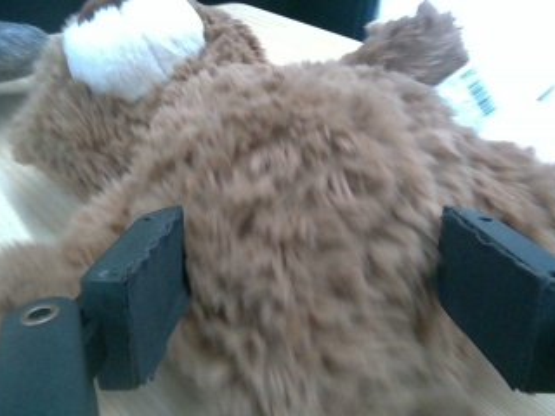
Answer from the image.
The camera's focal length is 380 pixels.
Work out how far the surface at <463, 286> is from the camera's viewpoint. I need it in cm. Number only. 8
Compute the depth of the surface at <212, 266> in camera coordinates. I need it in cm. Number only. 9
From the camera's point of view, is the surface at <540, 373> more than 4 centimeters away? Yes.
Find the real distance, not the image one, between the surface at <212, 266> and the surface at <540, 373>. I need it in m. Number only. 0.07
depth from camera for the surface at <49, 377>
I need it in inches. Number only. 2
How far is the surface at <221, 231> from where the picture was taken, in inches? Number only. 4
